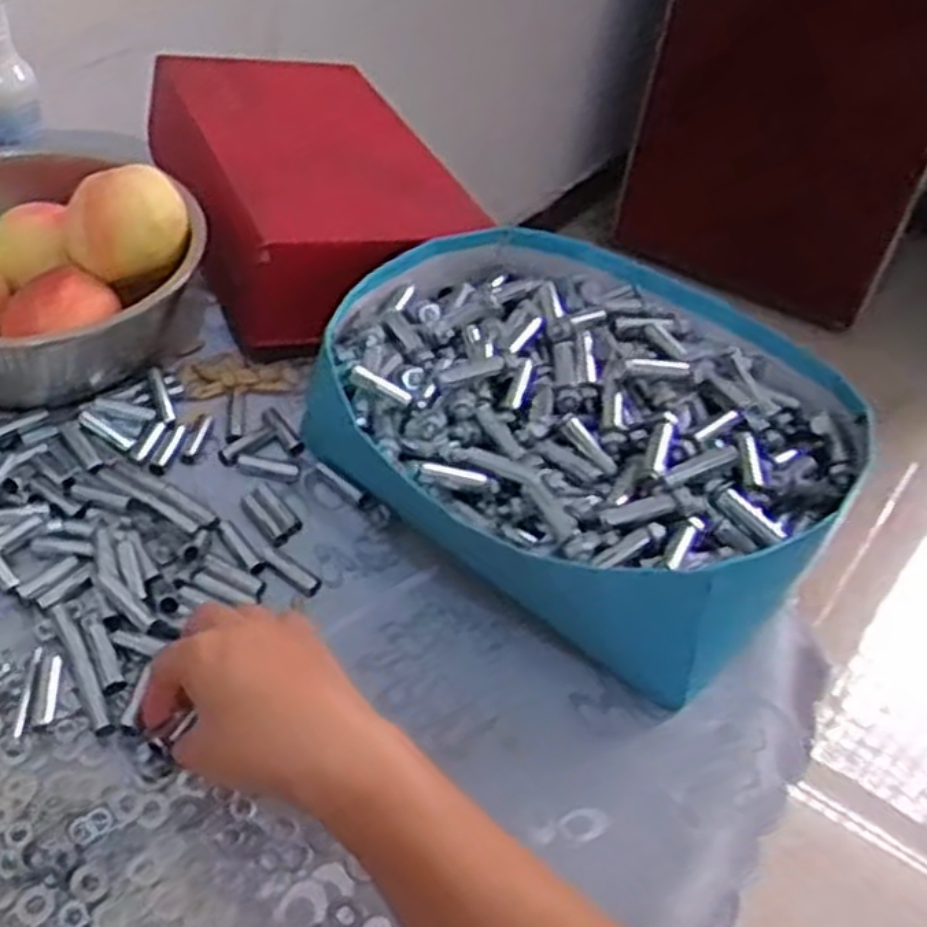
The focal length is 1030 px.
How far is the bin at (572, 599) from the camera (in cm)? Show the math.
Endpoints: (362, 277), (797, 585)
Actual span: about 32.2 cm
Span in pixels = sqrt((797 - 362)^2 + (585 - 277)^2) = 533 px
Distance from the camera = focal length * actual span / span in pixels = 1030 * 32.2 / 533 = 62.2 cm
